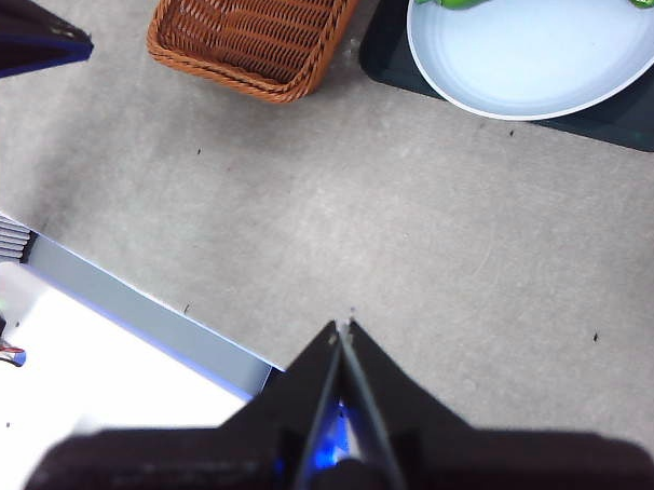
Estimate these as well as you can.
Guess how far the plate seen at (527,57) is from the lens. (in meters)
Estimated at 0.385 metres.
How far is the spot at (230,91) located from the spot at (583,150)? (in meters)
Approximately 0.332 metres.
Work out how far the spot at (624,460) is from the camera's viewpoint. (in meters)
Close to 0.053 metres.
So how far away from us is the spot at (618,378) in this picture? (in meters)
I'd say 0.327 metres.
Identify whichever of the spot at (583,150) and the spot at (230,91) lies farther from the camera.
That's the spot at (230,91).
